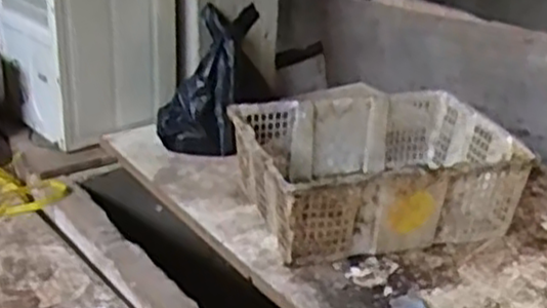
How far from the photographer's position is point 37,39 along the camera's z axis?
175.3 centimetres

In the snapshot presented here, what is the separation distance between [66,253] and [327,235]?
479 millimetres

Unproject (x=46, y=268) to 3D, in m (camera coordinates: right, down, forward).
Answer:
(-0.395, 0.198, 1.323)

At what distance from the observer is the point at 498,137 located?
145.6cm

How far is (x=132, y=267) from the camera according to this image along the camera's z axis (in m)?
1.353

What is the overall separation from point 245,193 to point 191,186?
14.0 cm

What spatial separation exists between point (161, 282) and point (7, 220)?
37.4cm

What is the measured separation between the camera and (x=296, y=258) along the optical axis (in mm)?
1288

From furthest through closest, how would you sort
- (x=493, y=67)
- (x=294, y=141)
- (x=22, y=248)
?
(x=493, y=67) > (x=294, y=141) > (x=22, y=248)

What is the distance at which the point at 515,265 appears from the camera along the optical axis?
1.326 meters

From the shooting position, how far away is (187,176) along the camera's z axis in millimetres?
1593

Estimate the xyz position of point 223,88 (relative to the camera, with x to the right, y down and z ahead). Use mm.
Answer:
(-109, -143, 1698)

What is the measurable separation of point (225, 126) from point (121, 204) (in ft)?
0.933

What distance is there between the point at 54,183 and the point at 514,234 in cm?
91.9

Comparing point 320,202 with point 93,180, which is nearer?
point 320,202

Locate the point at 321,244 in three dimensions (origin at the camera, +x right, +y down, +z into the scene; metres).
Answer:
(0.079, 0.151, 1.284)

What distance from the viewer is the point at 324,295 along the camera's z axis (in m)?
1.232

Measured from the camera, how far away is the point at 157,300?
1.263 meters

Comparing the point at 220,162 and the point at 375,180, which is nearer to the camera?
the point at 375,180

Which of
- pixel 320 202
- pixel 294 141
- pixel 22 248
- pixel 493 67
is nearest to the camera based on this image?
pixel 320 202

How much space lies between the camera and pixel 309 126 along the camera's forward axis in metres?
1.550

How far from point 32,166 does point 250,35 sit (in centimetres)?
57.0

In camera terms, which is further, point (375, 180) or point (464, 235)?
point (464, 235)
